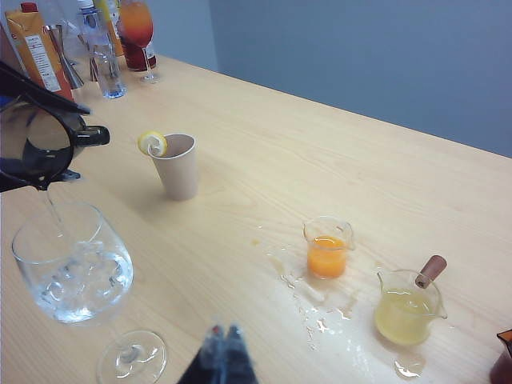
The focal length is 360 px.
breadth of the measuring cup at pixel (408, 307) - 8 centimeters
true width of the lemon slice - 4 centimeters
the lemon slice-the measuring cup at pixel (408, 307) closer to camera - the measuring cup
